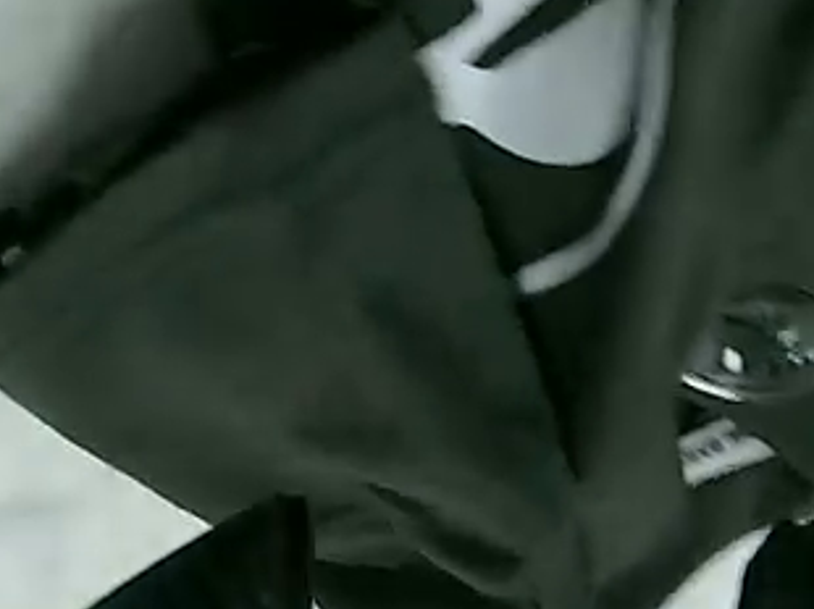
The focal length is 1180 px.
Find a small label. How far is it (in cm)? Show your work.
Position in the image: (715, 450)
Endpoints: (683, 462), (752, 437)
Size in the image = sqrt((752 - 683)**2 + (462 - 437)**2) = 73 px
Actual size ~ 1.6 cm
Distance = focal length * actual size / size in the image = 1180 * 1.6 / 73 = 25.9 cm
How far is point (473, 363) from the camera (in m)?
0.220
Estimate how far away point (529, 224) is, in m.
0.219
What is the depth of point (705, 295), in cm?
23.1
